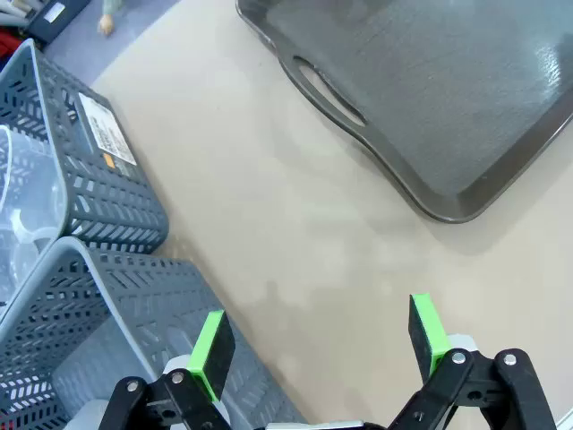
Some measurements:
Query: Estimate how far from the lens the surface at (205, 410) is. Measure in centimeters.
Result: It's about 8.1 cm away.
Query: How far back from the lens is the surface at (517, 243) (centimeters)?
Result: Looks like 21.1 cm.
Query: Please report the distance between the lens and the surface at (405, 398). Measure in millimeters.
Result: Its depth is about 220 mm.
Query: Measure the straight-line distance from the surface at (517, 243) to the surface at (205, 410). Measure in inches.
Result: Estimated: 9.6 in.
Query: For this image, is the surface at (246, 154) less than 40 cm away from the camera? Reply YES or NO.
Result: YES
